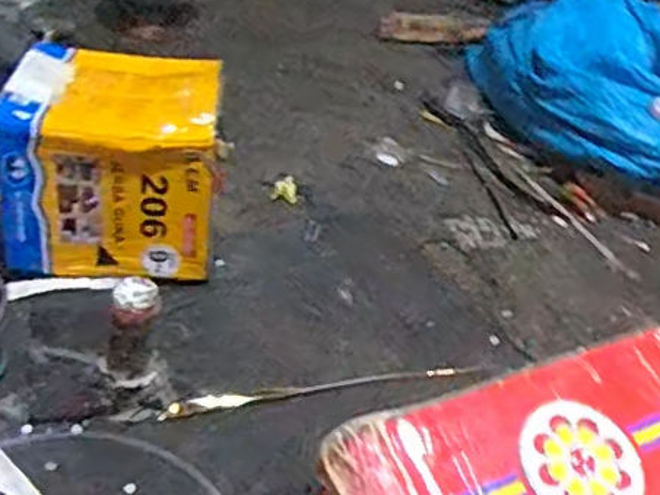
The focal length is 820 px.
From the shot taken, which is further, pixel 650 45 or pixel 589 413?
pixel 650 45

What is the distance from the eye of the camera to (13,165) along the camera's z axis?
0.957 m

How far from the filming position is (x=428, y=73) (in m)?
1.654

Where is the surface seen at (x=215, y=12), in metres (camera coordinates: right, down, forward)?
(-0.247, -0.508, 1.757)

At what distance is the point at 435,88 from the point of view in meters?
1.623

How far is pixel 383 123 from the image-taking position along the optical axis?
151.4 cm

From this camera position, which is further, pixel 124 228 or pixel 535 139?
pixel 535 139

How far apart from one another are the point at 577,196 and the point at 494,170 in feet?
0.512

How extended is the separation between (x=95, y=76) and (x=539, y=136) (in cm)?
75.5

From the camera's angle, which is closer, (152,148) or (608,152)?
(152,148)

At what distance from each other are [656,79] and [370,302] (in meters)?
0.590

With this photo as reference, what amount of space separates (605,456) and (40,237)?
79.3 centimetres

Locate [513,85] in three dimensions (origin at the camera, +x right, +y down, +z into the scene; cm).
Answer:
(33.2, -29.3, 146.2)

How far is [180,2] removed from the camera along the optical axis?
1727 mm

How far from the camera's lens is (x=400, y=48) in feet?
5.586

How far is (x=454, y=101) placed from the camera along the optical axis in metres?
1.585

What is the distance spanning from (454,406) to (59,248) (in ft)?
2.419

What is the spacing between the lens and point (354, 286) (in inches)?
44.64

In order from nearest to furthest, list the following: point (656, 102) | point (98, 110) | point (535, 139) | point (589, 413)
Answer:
point (589, 413)
point (98, 110)
point (656, 102)
point (535, 139)

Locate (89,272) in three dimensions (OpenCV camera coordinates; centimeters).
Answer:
(-30.7, 3.1, 105.5)

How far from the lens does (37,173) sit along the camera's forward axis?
971mm

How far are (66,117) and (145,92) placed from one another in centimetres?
10.9

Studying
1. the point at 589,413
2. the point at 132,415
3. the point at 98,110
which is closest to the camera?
the point at 589,413
